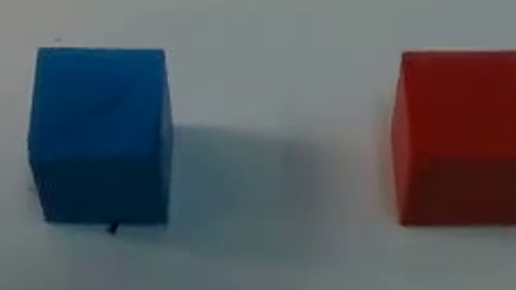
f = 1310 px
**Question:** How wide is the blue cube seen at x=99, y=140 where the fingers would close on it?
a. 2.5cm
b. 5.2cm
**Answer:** b. 5.2cm

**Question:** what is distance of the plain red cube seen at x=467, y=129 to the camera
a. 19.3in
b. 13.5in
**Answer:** a. 19.3in

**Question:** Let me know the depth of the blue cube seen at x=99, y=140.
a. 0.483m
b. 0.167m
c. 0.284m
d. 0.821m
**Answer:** a. 0.483m

